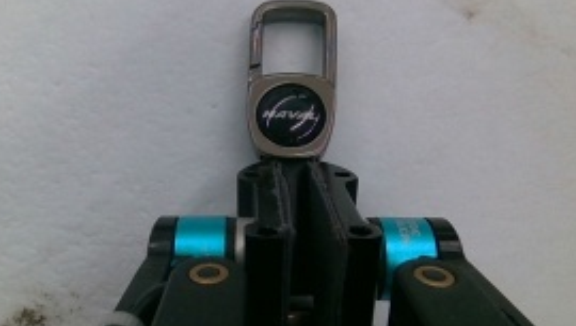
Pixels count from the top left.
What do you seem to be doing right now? I seem to be reaching for or picking up a metal keychain clip with my gripper.
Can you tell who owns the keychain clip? No, I can't tell who owns it from what I see.
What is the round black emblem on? The round black emblem is on the lower part of the metal clip.
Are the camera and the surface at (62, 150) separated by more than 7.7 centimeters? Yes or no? Yes.
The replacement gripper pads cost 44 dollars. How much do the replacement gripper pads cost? The replacement gripper pads cost 44 dollars.
